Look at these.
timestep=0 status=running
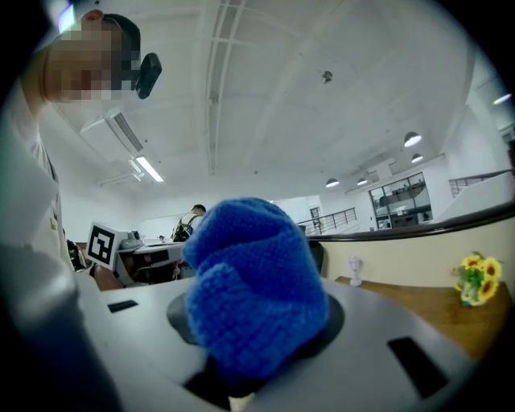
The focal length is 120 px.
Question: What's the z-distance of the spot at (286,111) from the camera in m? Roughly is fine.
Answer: 2.3 m, roughly.

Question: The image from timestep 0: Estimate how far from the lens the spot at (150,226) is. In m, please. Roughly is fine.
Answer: About 3.3 m from the camera.

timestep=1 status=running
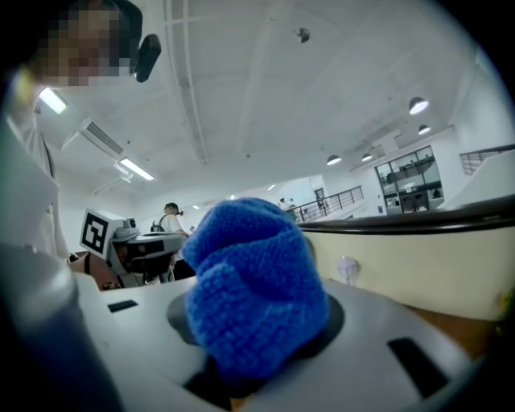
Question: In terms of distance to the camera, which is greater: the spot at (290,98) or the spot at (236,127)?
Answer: It would be the spot at (236,127).

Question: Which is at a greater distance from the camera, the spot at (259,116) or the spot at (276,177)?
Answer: It would be the spot at (276,177).

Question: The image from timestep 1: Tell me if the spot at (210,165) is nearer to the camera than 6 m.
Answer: Yes

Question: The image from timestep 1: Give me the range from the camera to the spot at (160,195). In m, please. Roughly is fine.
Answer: About 3.4 m from the camera.

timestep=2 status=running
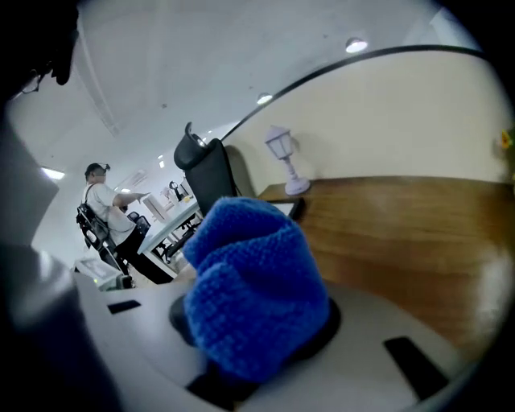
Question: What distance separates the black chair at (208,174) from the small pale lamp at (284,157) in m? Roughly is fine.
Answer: About 0.4 m apart.

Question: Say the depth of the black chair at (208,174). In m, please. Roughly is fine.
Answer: The black chair at (208,174) sits about 0.6 m away.

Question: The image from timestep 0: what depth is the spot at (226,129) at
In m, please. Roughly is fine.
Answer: It's roughly 2.5 m from the lens.

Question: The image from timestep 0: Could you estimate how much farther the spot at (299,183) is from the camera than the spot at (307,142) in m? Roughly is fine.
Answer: Approximately 1.4 m.

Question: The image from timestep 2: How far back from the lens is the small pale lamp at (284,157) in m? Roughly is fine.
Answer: 0.3 m, roughly.

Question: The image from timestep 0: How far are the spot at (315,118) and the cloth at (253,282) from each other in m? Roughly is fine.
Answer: Just about 3.7 m.

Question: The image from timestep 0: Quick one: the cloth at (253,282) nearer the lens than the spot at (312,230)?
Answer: Yes

